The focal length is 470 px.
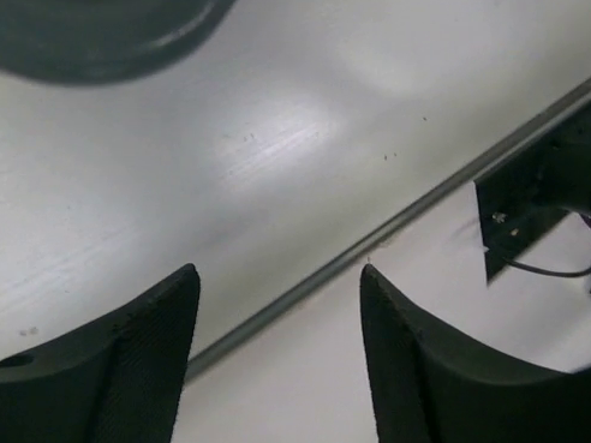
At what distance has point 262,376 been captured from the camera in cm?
35.9

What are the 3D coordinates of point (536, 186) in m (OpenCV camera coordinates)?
(0.237, -0.034, 0.461)

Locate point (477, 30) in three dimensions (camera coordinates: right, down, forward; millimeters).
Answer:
(143, -150, 368)

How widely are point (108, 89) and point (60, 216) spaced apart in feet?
0.24

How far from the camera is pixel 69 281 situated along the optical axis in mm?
264

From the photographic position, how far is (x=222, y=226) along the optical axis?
30.4 cm

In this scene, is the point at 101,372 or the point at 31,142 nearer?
the point at 101,372

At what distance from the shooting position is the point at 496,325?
1.706 feet

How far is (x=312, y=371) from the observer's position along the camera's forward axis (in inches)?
15.19

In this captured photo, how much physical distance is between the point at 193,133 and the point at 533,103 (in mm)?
329

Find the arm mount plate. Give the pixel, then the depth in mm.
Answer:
[512, 196], 448 mm

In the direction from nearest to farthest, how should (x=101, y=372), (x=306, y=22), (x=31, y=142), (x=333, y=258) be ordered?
(x=101, y=372) < (x=31, y=142) < (x=306, y=22) < (x=333, y=258)

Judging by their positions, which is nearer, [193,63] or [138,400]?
[138,400]

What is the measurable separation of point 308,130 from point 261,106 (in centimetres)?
3.9

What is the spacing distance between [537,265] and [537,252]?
1.8 centimetres

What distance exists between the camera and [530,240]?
496 millimetres

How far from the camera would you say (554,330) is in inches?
23.70

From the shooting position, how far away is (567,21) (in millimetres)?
424
